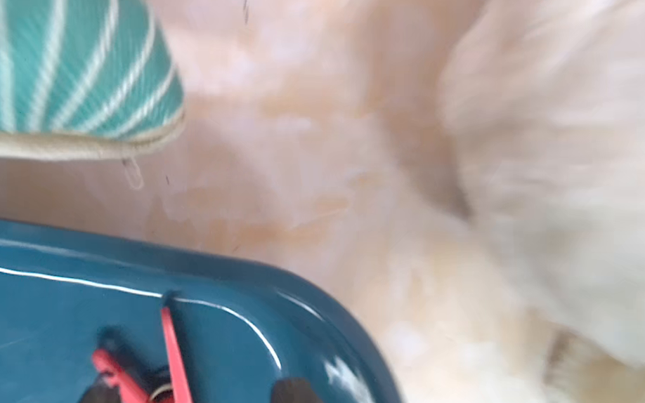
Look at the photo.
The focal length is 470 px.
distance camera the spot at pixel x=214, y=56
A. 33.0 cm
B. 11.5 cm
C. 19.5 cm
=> C
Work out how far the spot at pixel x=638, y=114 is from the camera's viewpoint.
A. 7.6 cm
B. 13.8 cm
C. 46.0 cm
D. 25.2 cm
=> B
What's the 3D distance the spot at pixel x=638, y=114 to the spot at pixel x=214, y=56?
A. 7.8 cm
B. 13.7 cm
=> B
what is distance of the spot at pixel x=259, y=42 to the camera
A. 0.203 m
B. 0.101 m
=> A
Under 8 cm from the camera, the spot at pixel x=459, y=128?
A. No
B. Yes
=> A
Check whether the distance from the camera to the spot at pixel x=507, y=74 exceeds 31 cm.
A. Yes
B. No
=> B
